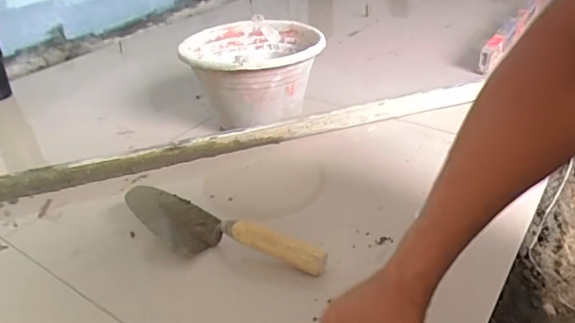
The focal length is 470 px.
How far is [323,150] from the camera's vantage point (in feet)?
2.82

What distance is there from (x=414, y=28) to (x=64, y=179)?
109.4 centimetres

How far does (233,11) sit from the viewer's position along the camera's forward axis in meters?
1.71

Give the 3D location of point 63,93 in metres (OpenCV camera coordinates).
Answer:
(-0.585, -0.177, 1.233)

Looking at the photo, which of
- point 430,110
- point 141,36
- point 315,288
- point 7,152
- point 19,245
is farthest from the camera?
point 141,36

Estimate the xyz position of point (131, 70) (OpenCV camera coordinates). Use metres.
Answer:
(-0.399, -0.233, 1.209)

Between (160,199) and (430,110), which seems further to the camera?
(430,110)

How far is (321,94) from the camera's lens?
44.09 inches

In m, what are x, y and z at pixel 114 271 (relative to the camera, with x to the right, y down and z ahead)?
(-0.212, 0.134, 0.577)

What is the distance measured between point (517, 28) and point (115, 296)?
3.630ft

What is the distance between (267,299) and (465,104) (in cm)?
58.6

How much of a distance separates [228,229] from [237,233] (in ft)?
0.05

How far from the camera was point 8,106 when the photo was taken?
1.06m

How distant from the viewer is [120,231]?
65.2 cm

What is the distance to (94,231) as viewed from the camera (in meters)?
0.67

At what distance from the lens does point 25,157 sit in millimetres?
1105

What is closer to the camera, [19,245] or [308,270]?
[308,270]

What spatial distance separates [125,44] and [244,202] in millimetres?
691

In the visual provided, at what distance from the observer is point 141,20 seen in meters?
1.43

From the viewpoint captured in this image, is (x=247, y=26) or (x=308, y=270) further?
(x=247, y=26)

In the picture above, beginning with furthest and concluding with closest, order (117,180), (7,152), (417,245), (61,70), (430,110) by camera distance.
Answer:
(61,70) > (7,152) > (430,110) > (117,180) > (417,245)

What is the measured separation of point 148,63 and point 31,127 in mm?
318

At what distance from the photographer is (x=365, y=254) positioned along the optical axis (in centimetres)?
60.2
